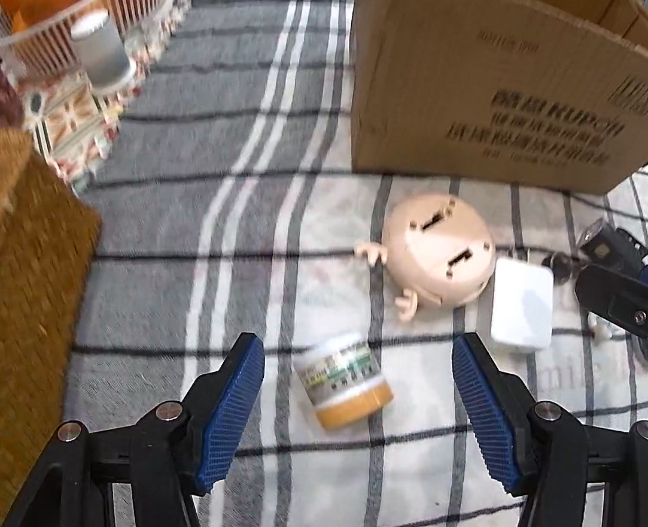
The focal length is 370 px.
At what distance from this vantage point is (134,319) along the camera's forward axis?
0.207 meters

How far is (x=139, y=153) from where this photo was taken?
0.816ft

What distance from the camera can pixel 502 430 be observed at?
0.069 m

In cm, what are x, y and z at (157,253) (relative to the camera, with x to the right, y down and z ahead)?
(-10.8, -0.5, 22.2)

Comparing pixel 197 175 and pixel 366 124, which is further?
pixel 197 175

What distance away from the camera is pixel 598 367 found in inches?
8.08

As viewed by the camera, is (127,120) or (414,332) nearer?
(414,332)

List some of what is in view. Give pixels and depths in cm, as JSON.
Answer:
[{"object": "small jar", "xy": [342, 379], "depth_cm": 16.5}]

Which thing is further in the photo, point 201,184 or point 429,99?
point 201,184

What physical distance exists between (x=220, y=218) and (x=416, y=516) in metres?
0.221

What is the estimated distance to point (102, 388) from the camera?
0.623 feet

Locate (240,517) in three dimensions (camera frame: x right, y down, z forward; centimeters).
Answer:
(-5.0, 14.4, 17.0)

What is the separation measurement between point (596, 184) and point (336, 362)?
249 millimetres

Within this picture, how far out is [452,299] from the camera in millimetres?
193

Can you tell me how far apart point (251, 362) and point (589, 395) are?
236 millimetres

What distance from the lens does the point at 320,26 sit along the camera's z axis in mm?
312

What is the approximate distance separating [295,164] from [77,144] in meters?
0.197

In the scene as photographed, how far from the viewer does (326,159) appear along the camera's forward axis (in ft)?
0.828
